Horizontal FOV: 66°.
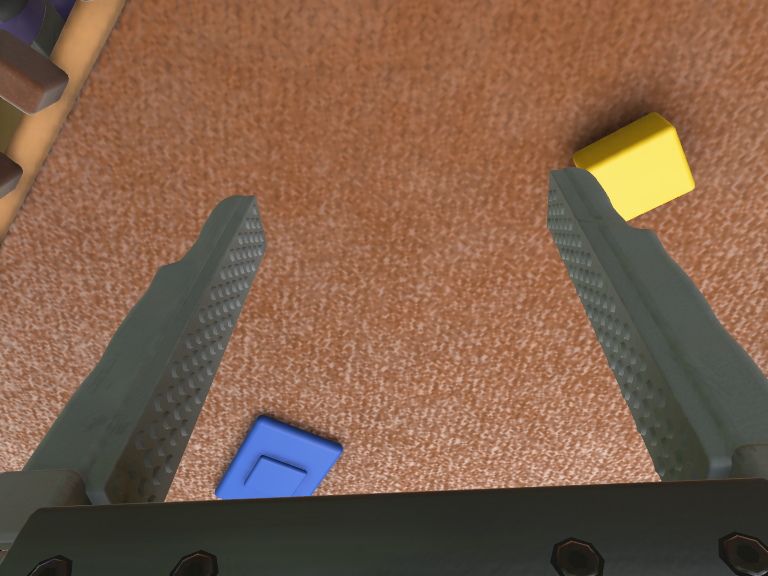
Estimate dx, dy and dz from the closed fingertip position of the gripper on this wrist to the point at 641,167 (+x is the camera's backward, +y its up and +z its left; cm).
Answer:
(-20.9, 5.5, -16.0)

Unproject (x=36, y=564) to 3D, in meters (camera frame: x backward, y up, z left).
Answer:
(-0.060, -0.028, 0.036)

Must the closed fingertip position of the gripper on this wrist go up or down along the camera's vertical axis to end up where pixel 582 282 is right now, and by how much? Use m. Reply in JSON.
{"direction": "down", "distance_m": 0.021}

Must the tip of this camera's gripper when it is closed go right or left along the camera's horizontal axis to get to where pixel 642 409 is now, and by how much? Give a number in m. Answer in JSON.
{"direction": "right", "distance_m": 0.038}

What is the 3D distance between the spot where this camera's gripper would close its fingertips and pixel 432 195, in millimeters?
267

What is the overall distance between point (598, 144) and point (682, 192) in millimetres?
62

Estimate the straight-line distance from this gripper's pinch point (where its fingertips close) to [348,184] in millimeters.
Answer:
266

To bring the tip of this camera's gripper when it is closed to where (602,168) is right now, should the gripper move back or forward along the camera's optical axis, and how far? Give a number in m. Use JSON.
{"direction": "forward", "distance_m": 0.210}

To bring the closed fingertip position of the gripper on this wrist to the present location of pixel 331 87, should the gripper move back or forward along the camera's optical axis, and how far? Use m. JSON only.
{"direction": "forward", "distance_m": 0.221}

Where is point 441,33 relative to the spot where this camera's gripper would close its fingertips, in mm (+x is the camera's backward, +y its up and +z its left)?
(-201, 137, -31)

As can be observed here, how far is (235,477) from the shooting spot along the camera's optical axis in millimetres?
587

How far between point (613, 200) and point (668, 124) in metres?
0.056

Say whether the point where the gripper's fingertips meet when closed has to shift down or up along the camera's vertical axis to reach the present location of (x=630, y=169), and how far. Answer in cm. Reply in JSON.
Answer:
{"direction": "up", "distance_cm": 5.4}

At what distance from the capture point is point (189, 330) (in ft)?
0.375

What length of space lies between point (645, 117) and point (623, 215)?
6.5 centimetres

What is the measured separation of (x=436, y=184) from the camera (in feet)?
1.388

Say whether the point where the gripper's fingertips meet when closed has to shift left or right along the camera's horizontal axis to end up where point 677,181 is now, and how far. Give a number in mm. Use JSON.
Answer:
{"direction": "right", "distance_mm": 185}

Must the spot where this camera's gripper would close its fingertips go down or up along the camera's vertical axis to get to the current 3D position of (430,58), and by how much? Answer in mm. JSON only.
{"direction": "up", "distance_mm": 125}

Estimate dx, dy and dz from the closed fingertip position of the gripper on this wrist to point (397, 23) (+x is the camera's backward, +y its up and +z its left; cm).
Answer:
(-19.9, 14.3, -0.3)

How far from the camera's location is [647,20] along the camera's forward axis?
36.0 centimetres
